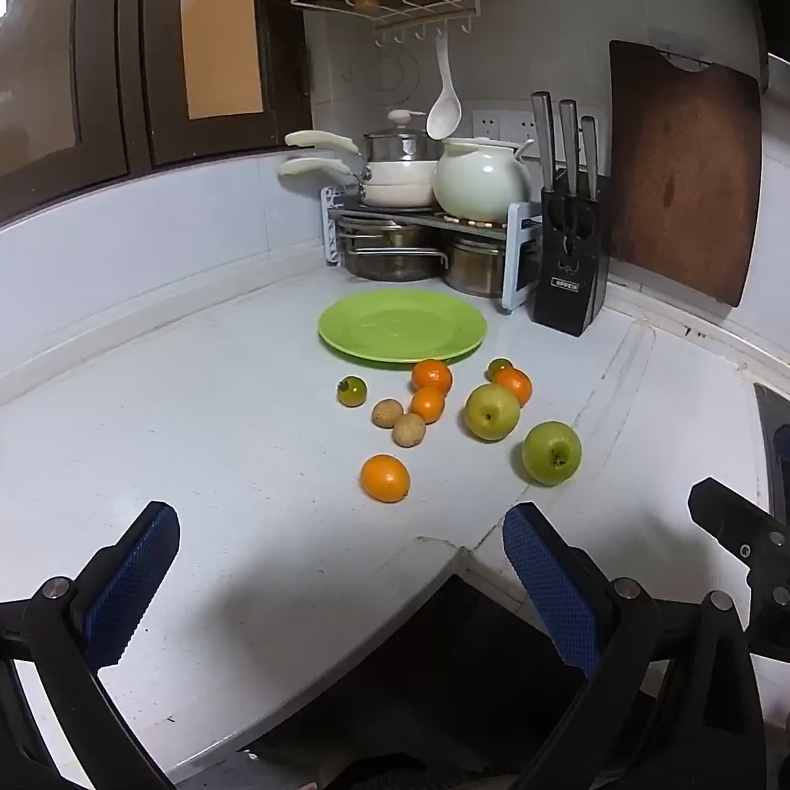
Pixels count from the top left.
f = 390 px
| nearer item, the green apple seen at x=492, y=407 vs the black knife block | The green apple |
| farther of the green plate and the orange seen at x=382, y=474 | The green plate |
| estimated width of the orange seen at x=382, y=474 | 3.6 cm |
